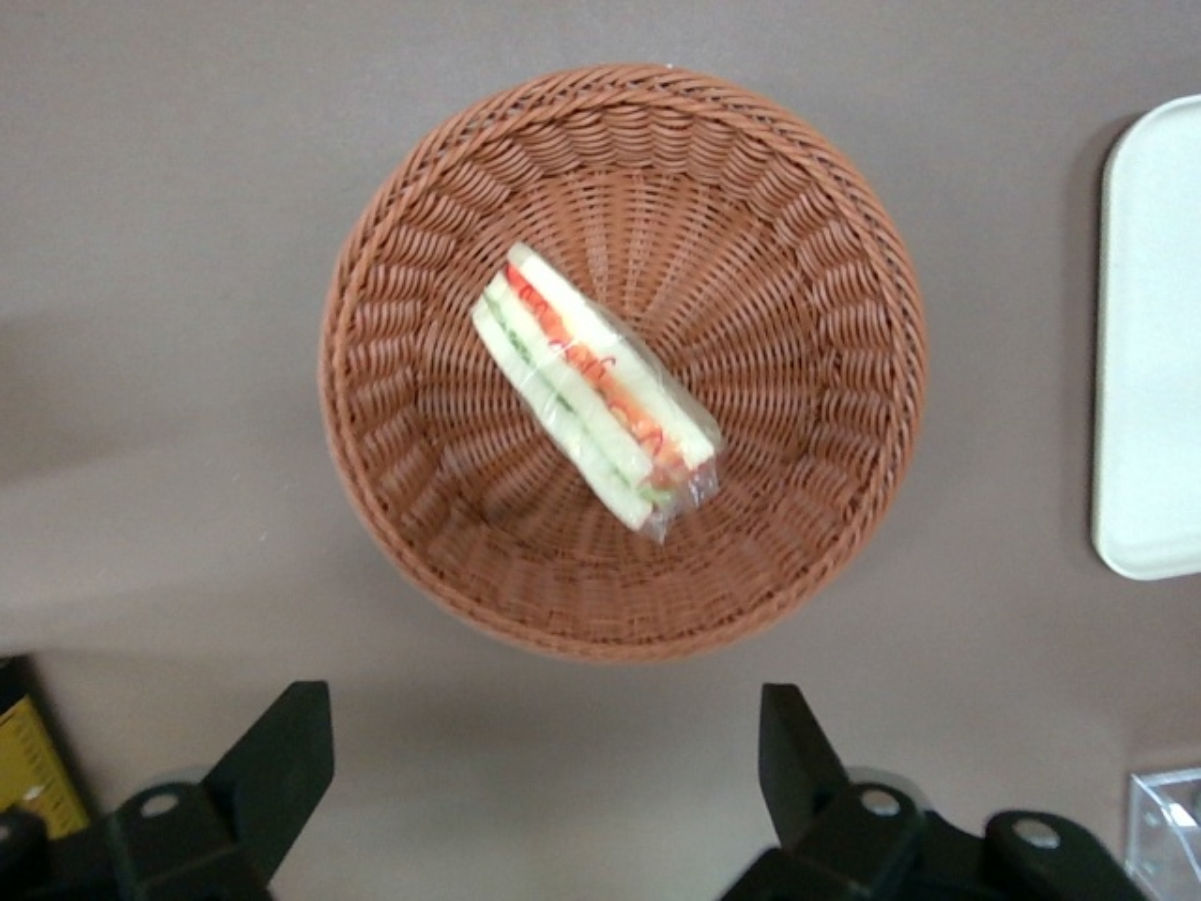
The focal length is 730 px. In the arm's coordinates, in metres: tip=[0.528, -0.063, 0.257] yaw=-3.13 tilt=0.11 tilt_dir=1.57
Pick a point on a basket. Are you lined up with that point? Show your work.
Basket: at (404, 284)
Where the gripper would land: (581, 427)
Offset right in the picture ≈ -0.084 m
Offset up in the picture ≈ 0.082 m
Picture right, in the arm's axes = (cos(yaw), sin(yaw)) = (cos(-3.13), sin(-3.13)) = (-1.000, -0.012)
Picture up, in the arm's axes = (-sin(yaw), cos(yaw)) = (0.012, -1.000)
Move = offset right * picture right + offset up * picture up = -0.084 * (-1.000, -0.012) + 0.082 * (0.012, -1.000) = (0.085, -0.081) m
Goal = tip + move = (0.528, -0.063) + (0.085, -0.081) = (0.613, -0.144) m
Distance to move = sqrt(0.085^2 + (-0.081)^2) = 0.117 m
Lined up (within 0.02 m)? 0.117 >= 0.02, so no
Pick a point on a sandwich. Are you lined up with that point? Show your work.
Sandwich: at (592, 393)
Where the gripper would land: (581, 427)
Offset right in the picture ≈ 0.007 m
Offset up in the picture ≈ 0.038 m
Picture right, in the arm's axes = (cos(yaw), sin(yaw)) = (cos(-3.13), sin(-3.13)) = (-1.000, -0.012)
Picture up, in the arm's axes = (-sin(yaw), cos(yaw)) = (0.012, -1.000)
Move = offset right * picture right + offset up * picture up = 0.007 * (-1.000, -0.012) + 0.038 * (0.012, -1.000) = (-0.007, -0.038) m
Goal = tip + move = (0.528, -0.063) + (-0.007, -0.038) = (0.521, -0.101) m
Distance to move = sqrt((-0.007)^2 + (-0.038)^2) = 0.039 m
Lined up (within 0.02 m)? 0.039 >= 0.02, so no
